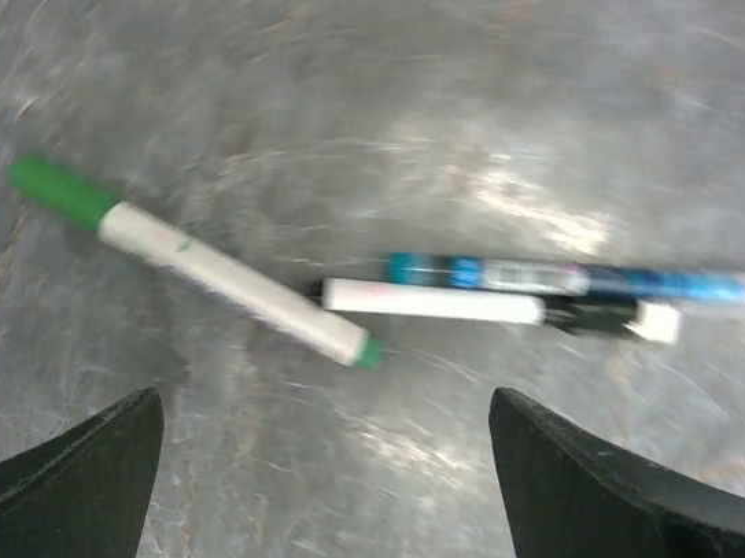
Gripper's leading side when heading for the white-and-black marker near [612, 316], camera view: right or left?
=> Right
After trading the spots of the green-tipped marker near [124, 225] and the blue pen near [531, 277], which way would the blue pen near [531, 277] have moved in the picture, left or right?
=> Left
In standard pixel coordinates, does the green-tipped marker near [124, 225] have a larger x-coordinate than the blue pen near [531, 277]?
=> No
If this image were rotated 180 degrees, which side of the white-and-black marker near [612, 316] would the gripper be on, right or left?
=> Right
